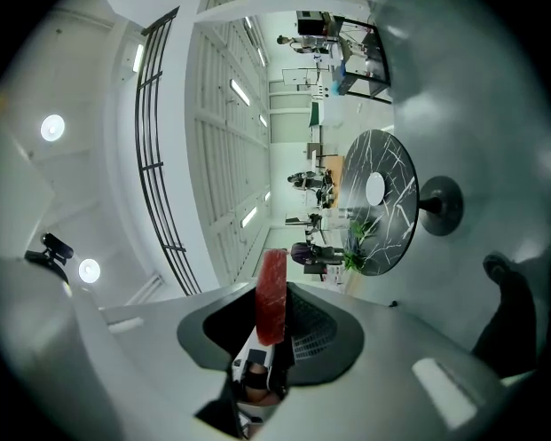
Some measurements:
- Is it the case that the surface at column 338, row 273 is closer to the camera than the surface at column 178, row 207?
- no
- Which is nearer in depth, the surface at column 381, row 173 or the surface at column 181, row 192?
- the surface at column 381, row 173
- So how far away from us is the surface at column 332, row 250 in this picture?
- around 3.00 meters
